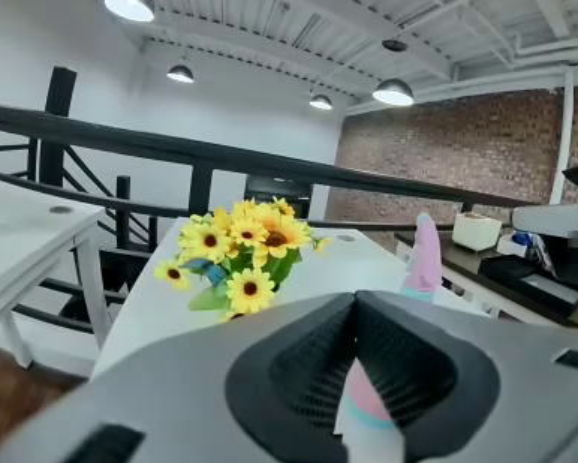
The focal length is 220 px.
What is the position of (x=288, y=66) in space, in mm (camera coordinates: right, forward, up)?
(-213, 4218, 3563)

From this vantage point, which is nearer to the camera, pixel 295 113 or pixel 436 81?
pixel 436 81

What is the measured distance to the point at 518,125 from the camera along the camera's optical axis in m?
1.692

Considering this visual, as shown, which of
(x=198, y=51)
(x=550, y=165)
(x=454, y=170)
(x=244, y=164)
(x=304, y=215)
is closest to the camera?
(x=244, y=164)

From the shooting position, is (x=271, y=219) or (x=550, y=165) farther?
(x=550, y=165)

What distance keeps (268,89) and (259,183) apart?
7.486ft

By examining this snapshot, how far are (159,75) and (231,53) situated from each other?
1.589 m

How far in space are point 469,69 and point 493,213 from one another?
2.374 metres

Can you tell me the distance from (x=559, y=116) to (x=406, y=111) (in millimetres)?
2770

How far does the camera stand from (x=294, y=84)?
188.79 inches

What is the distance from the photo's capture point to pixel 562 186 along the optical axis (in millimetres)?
1286

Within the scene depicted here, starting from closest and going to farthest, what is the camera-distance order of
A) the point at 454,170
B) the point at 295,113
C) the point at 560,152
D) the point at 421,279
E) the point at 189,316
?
the point at 421,279 → the point at 189,316 → the point at 560,152 → the point at 454,170 → the point at 295,113

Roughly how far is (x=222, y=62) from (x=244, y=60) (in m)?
0.502

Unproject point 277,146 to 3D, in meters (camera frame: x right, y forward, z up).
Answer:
(-0.332, 5.249, 2.012)

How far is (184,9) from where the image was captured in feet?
8.354

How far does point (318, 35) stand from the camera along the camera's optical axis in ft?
9.145

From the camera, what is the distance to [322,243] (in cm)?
29.5

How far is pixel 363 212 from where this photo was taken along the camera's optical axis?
453.1cm

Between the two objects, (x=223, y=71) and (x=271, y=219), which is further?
(x=223, y=71)

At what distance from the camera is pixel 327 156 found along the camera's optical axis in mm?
5691

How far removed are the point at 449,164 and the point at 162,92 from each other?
18.718ft

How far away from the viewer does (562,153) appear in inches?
47.25

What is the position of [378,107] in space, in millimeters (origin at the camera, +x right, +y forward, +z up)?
(1892, 4228, 2759)
